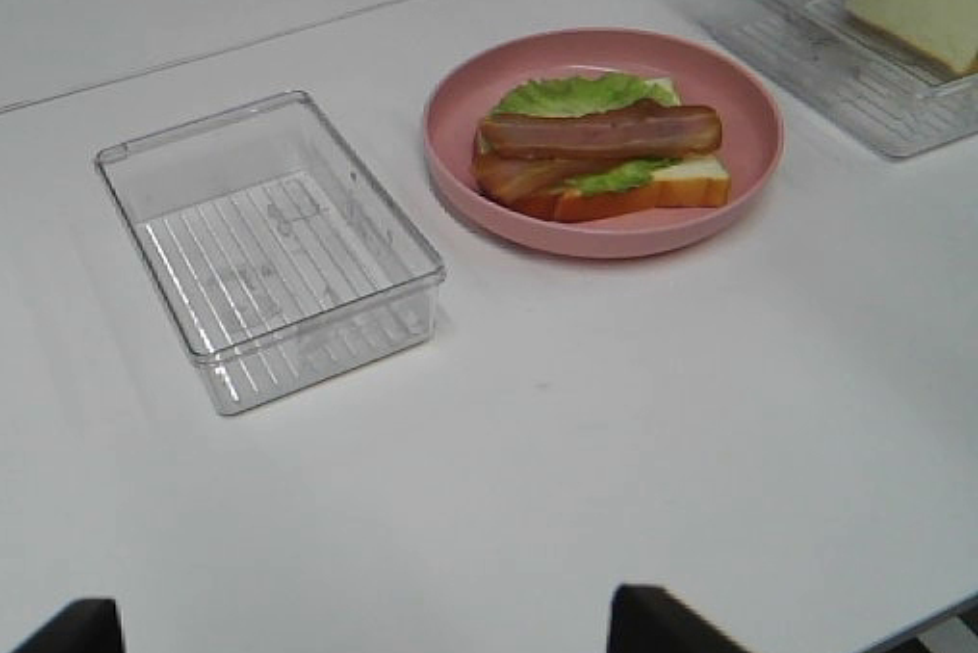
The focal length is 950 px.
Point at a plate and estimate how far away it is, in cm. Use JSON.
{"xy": [705, 76], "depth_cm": 60.4}
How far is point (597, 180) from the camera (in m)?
0.537
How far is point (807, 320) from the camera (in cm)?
49.4
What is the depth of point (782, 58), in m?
0.628
